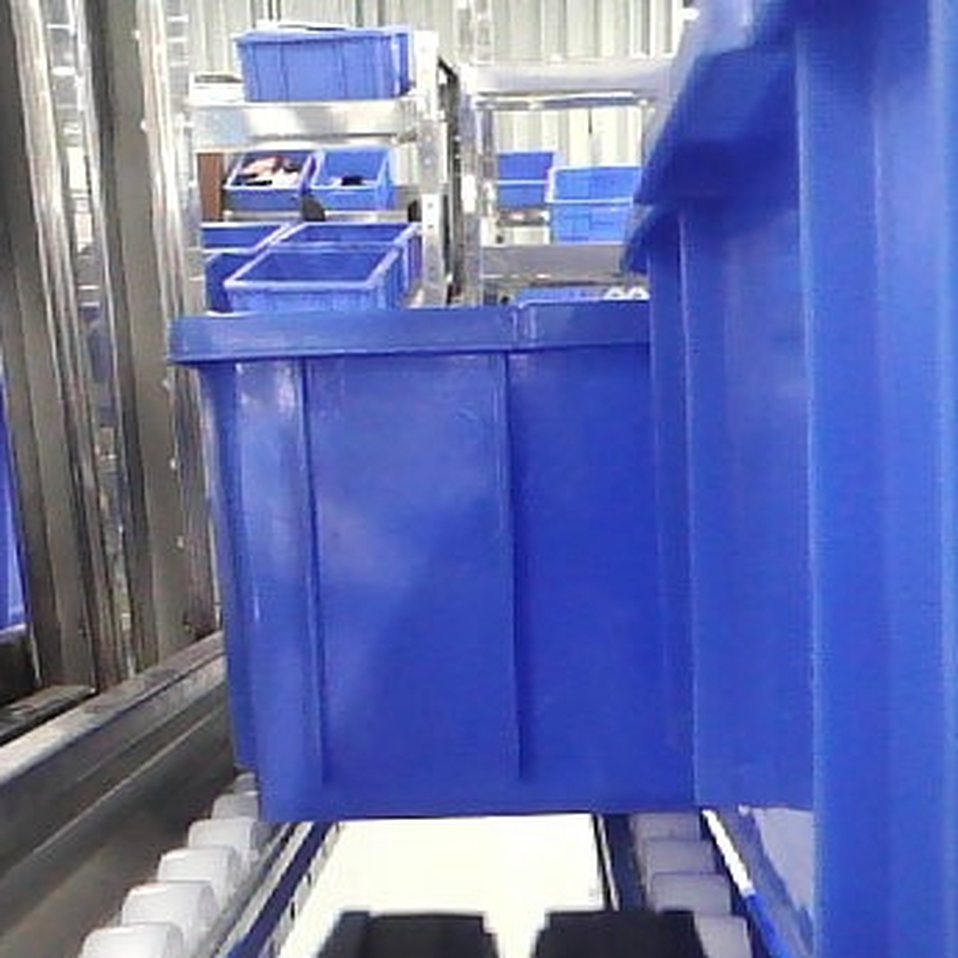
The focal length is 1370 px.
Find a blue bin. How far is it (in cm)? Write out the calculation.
Location: (440, 498)
Endpoints: (423, 312), (440, 815)
Size in pixels = √((440 − 423)² + (815 − 312)²) = 503 px
Real size ≈ 17.5 cm
Distance = focal length × real size / size in pixels = 1370 × 17.5 / 503 = 47.7 cm
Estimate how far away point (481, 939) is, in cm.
10.7
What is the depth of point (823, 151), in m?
0.20
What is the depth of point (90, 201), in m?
0.80
